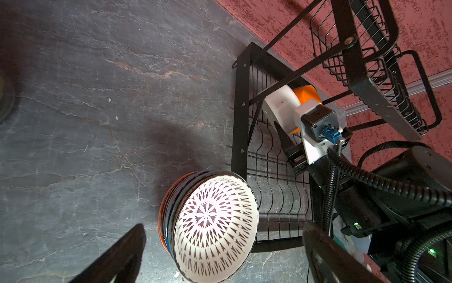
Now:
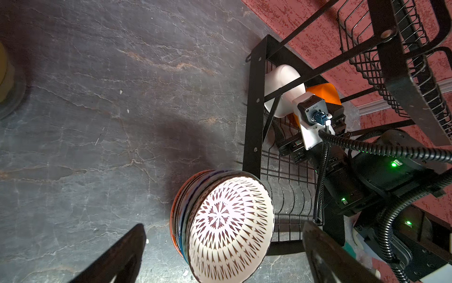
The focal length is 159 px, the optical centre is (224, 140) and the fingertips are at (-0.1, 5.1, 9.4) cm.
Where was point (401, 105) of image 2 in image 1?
[368, 103]
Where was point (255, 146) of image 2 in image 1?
[241, 148]
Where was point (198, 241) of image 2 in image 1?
[186, 239]
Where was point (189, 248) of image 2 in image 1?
[174, 245]
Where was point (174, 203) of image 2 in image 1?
[162, 204]
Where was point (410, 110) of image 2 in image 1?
[377, 108]
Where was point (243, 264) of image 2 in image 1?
[229, 260]
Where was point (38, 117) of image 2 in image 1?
[27, 126]
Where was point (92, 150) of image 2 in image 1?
[81, 157]
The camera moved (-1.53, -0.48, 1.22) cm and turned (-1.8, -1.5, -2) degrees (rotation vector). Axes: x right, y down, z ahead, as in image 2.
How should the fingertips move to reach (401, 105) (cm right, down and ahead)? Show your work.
Same point in image 1: (368, 103)
Lens distortion: small
Without the rotation = (368, 103) rotated by (1.8, 1.5, 2) degrees = (378, 102)
Disparity in x = 378 - 401 = -23 px
Pixels from centre = 378 - 224 = 154 px
Depth = (focal length · move right - pixels from centre · move ahead) / disparity = (159 · (-1.53) - 154 · 1.22) / (-23) = (-243.27 - 187.88) / (-23) = -431.15 / (-23) = 18.7 cm
Right of the camera ≈ 20.9 cm
Down from the camera ≈ -3.9 cm
Offset = (right, down, depth) - fingertips = (20.9, -3.9, 18.7) - (-0.1, 5.1, 9.4) = (21.0, -9.0, 9.3) cm
Is that point where the fingertips would close? no
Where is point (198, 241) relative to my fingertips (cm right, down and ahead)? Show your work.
Same point in image 1: (186, 239)
Lens distortion: small, but non-square pixels can throw off triangulation
Depth ≈ 19.0 cm
Right of the camera ≈ -3.1 cm
Down from the camera ≈ 11.2 cm
Offset = (right, down, depth) - fingertips = (-3.1, 11.2, 19.0) - (-0.1, 5.1, 9.4) = (-3.0, 6.1, 9.6) cm
Is that point where the fingertips would close? no
